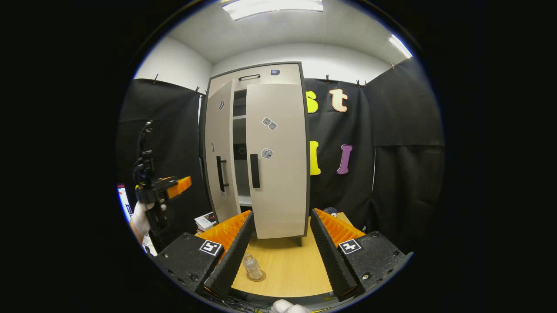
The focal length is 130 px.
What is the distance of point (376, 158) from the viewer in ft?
3.34

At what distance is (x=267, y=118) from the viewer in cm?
48.8

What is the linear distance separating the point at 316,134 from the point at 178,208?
1.32m

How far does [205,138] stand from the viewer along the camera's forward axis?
551 millimetres

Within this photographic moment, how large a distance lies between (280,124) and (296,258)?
0.73 metres

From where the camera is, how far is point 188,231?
732 mm

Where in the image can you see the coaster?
(256, 277)

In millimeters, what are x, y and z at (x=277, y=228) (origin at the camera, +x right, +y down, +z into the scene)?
(-7, 341, 584)

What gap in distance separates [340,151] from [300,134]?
694mm

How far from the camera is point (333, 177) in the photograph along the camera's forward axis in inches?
43.04

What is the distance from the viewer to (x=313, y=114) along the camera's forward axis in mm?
966

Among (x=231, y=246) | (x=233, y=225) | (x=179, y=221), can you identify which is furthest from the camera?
(x=179, y=221)

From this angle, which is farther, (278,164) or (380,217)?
(380,217)

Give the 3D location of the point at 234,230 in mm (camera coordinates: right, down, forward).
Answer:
(-41, 67, 103)

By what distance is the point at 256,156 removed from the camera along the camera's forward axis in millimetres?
506

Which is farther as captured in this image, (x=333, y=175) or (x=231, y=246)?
(x=333, y=175)

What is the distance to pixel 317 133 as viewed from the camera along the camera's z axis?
1.00 m

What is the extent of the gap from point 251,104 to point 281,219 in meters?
0.59
